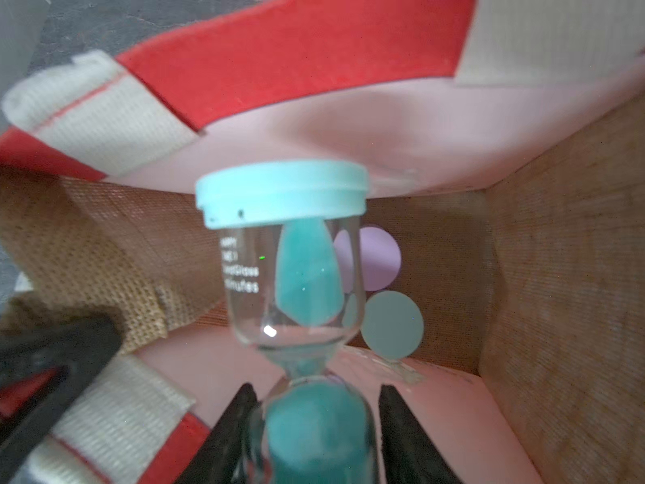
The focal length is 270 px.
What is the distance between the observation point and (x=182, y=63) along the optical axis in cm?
6.7

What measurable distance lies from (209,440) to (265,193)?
60 mm

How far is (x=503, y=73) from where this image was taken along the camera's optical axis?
6.7 centimetres

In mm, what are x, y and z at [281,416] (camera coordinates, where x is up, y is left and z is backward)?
(-42, 11, -70)

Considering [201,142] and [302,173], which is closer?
[302,173]

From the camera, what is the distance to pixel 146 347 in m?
0.13

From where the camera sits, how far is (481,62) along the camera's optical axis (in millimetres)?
64

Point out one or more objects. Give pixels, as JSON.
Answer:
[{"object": "teal hourglass", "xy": [286, 251]}]

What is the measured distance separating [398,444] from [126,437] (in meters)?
0.10

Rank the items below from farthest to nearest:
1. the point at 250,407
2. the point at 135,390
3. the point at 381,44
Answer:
the point at 135,390 → the point at 250,407 → the point at 381,44

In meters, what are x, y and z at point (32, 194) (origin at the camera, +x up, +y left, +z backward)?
(0.015, 0.099, -0.093)

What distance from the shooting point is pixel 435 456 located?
2.45 inches

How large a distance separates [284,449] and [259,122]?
89mm

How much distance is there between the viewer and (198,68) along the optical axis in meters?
0.07

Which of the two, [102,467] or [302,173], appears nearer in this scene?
[302,173]

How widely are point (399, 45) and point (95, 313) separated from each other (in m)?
0.12

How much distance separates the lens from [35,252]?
0.09m

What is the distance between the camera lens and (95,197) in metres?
0.11
